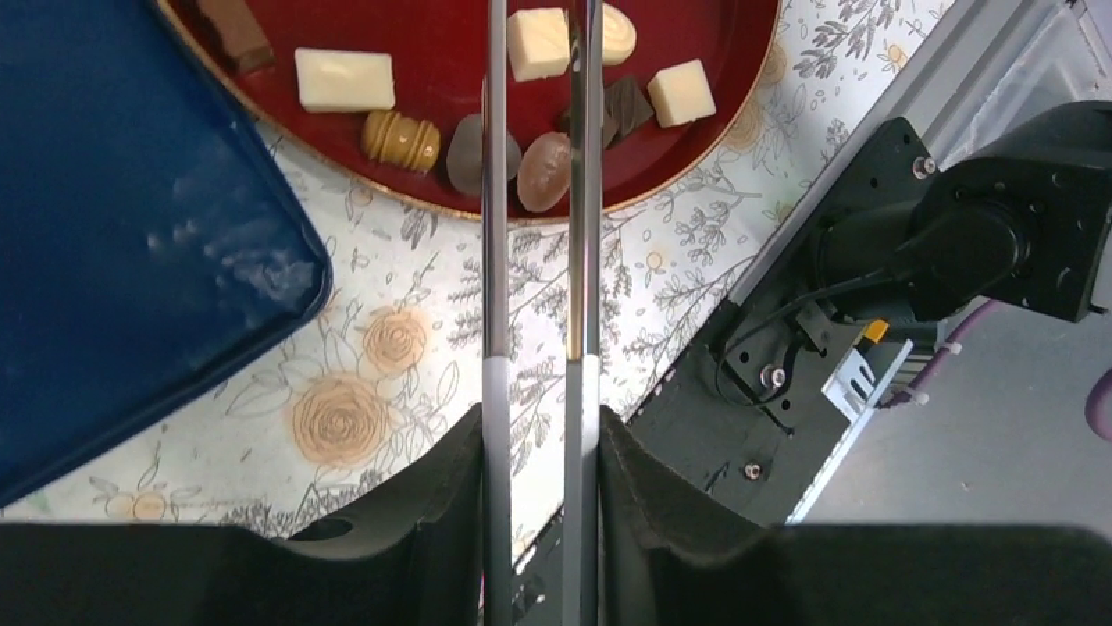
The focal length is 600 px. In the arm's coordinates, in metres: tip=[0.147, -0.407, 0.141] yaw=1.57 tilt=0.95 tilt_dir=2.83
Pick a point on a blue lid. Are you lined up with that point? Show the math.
Blue lid: pixel (145, 270)
Going straight down, the gripper lands at: (435, 385)
Offset right in the image ≈ -0.113 m
Offset up in the image ≈ 0.047 m
Image right, in the arm's axes = (cos(yaw), sin(yaw)) = (cos(1.57), sin(1.57)) = (0.001, 1.000)
Image up, in the arm's axes = (-sin(yaw), cos(yaw)) = (-1.000, 0.001)
Move = offset right × image right + offset up × image up = -0.113 × (0.001, 1.000) + 0.047 × (-1.000, 0.001) = (-0.047, -0.113) m
Target = tip + move = (0.147, -0.407) + (-0.047, -0.113) = (0.100, -0.520) m
Length of the move = √((-0.047)² + (-0.113)²) = 0.122 m
Lined up (within 0.02 m)? 0.122 ≥ 0.02, so no
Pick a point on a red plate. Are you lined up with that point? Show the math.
Red plate: pixel (719, 31)
Going straight down, the gripper lands at: (435, 385)
Offset right in the image ≈ 0.149 m
Offset up in the image ≈ 0.187 m
Image right, in the arm's axes = (cos(yaw), sin(yaw)) = (cos(1.57), sin(1.57)) = (0.001, 1.000)
Image up, in the arm's axes = (-sin(yaw), cos(yaw)) = (-1.000, 0.001)
Move = offset right × image right + offset up × image up = 0.149 × (0.001, 1.000) + 0.187 × (-1.000, 0.001) = (-0.187, 0.149) m
Target = tip + move = (0.147, -0.407) + (-0.187, 0.149) = (-0.040, -0.258) m
Length of the move = √((-0.187)² + 0.149²) = 0.239 m
Lined up (within 0.02 m)? 0.239 ≥ 0.02, so no
